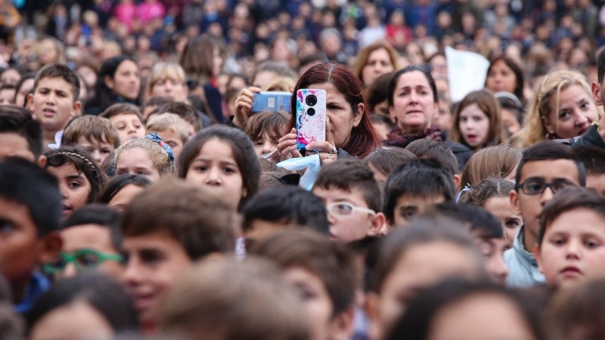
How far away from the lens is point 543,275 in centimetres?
1006

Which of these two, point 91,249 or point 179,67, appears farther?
point 179,67

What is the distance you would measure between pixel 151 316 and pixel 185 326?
1593mm

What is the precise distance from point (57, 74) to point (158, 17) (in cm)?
3089

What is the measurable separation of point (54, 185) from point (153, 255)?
0.89m

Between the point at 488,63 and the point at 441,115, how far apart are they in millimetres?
3083

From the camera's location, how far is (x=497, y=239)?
9492mm

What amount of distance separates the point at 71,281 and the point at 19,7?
1602 inches

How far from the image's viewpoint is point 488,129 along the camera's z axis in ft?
58.5

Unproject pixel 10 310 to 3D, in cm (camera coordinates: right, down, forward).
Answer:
(-85, 41, 629)

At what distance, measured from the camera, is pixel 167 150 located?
1416cm

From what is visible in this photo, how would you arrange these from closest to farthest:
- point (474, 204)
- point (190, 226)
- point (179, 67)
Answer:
point (190, 226), point (474, 204), point (179, 67)

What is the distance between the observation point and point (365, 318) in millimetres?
8367

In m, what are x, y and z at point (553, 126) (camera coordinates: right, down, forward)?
(1.83, -0.32, 15.84)

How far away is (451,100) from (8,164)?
1488 centimetres

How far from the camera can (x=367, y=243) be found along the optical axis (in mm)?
10023

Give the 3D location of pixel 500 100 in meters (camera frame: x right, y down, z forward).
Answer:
(1.88, -0.67, 20.64)

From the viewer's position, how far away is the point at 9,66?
1071 inches

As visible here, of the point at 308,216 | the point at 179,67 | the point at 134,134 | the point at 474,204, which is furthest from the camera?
the point at 179,67

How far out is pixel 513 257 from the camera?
10.8 meters

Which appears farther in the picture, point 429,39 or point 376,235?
point 429,39

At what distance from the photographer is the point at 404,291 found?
669 centimetres
